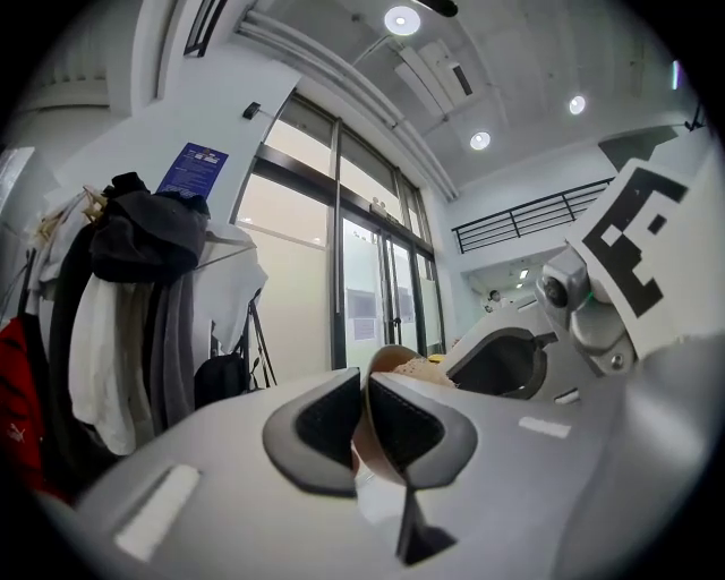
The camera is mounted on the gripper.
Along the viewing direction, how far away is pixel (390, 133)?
258.4 cm
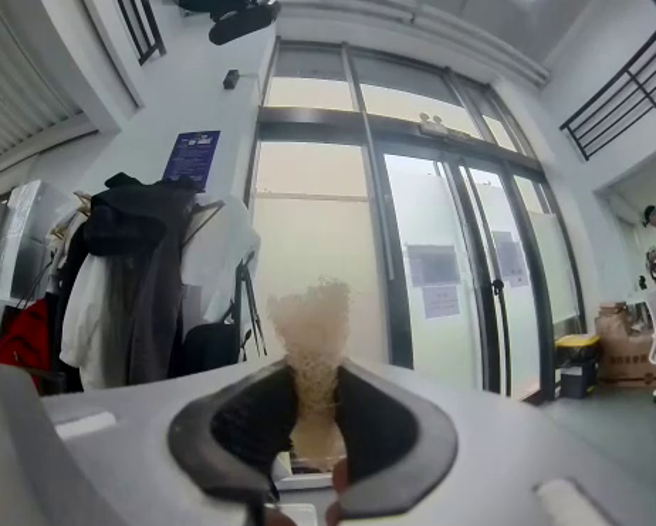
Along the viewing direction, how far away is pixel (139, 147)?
102.9 cm
